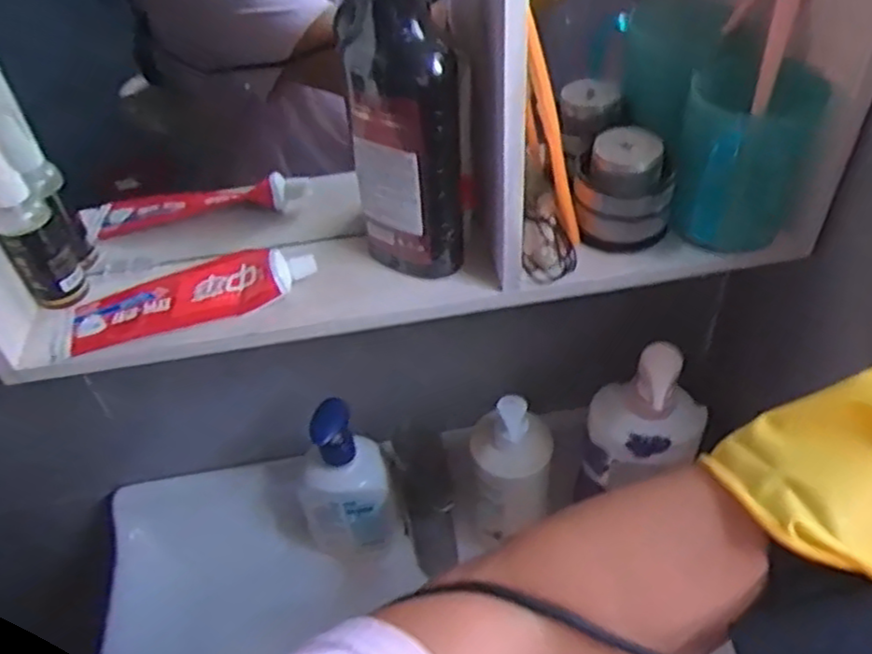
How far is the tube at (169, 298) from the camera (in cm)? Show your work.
Endpoints: (65, 326), (317, 264)
Actual size ≈ 17.8 cm
Size in pixels = √((317 - 65)² + (326 - 264)²) = 260 px
Focal length ≈ 710 px
Distance = focal length · actual size / size in pixels = 710 · 17.8 / 260 = 48.6 cm
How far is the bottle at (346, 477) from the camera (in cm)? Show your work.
Endpoints: (322, 401), (371, 553)
Actual size ≈ 14.7 cm
Size in pixels = √((371 - 322)² + (553 - 401)²) = 160 px
Distance = focal length · actual size / size in pixels = 710 · 14.7 / 160 = 65.2 cm
